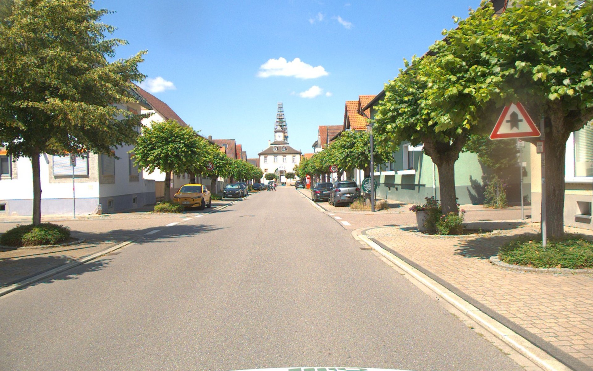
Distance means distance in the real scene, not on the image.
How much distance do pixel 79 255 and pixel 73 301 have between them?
526 centimetres

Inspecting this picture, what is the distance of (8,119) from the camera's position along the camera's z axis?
40.3 ft

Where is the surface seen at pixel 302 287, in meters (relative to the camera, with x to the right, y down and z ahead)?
(0.02, 1.48, 7.39)

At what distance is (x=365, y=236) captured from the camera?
14511mm

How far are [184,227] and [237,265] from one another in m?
9.56

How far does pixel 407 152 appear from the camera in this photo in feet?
107

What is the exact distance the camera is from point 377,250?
12.0m

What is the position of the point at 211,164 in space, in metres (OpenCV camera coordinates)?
(-6.79, -1.30, 37.82)

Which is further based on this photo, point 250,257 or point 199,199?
point 199,199

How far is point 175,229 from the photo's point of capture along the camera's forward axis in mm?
17404

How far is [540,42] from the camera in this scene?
24.9ft

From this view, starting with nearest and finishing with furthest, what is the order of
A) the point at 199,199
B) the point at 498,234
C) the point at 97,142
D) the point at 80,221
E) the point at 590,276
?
the point at 590,276 → the point at 498,234 → the point at 97,142 → the point at 80,221 → the point at 199,199

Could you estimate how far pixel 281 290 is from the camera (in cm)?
734

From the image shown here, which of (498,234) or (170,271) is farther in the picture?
(498,234)

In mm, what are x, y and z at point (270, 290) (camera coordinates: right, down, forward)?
(-455, 1494, 7271)

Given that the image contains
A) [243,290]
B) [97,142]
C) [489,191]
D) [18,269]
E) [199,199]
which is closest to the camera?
[243,290]

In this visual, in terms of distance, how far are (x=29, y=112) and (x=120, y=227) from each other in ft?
20.8

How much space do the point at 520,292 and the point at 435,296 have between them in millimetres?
1142

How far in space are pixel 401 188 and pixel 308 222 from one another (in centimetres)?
1612

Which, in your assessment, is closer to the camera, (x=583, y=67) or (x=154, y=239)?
(x=583, y=67)

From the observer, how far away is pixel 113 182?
1161 inches

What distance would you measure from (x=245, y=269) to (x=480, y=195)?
21.9m

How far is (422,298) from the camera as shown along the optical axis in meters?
6.88
